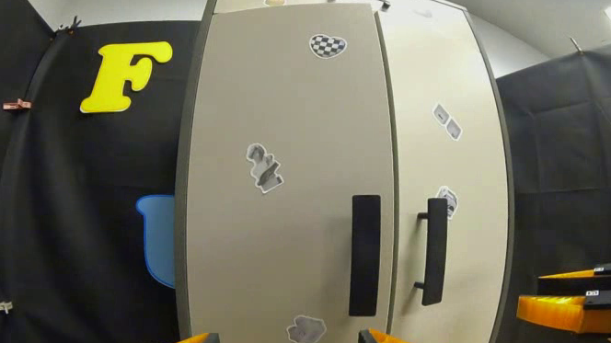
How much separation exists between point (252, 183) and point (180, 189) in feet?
0.302

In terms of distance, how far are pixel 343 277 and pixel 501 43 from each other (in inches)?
80.90

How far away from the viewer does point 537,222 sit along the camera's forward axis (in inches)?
36.78

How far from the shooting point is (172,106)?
774 mm

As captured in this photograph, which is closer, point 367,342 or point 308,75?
point 367,342

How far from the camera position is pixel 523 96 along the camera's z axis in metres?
1.072

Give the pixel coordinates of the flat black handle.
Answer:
(364,256)

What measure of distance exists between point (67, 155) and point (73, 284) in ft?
1.395

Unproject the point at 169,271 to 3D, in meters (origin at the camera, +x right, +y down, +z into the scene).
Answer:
(-0.368, 0.305, 0.695)

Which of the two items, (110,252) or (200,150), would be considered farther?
(110,252)

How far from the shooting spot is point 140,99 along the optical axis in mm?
744

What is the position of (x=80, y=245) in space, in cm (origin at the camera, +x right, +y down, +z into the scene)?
(-62.5, 21.8, 62.0)

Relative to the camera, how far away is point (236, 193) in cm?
33.8

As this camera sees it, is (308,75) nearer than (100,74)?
Yes

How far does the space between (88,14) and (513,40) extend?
2497 mm

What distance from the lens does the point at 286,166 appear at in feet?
1.128

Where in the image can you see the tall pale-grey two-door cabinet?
[291,230]

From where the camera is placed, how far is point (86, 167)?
66.3cm

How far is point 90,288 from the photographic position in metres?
0.605
